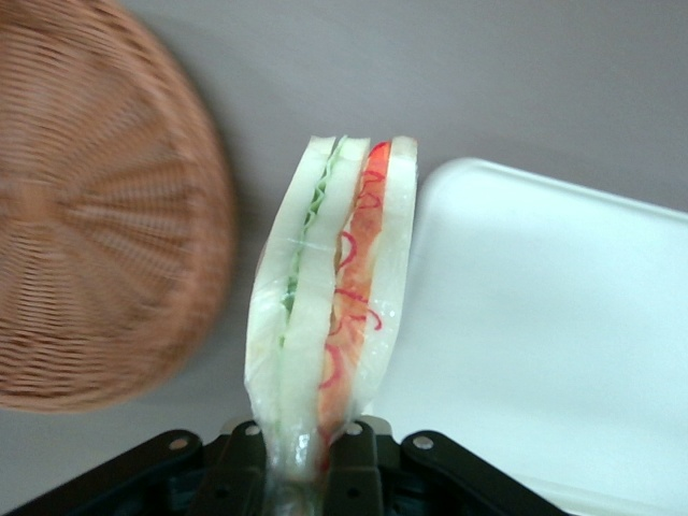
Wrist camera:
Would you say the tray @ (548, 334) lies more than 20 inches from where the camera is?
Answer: nope
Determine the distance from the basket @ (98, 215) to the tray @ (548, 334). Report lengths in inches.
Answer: 13.7 inches
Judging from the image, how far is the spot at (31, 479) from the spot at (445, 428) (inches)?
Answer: 14.9 inches
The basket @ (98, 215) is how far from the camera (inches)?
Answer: 11.6 inches
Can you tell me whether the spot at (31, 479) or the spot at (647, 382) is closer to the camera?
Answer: the spot at (647, 382)
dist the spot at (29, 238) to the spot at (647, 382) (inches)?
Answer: 19.2 inches
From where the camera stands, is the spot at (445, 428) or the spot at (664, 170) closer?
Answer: the spot at (664, 170)
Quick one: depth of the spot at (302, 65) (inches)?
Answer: 10.8 inches
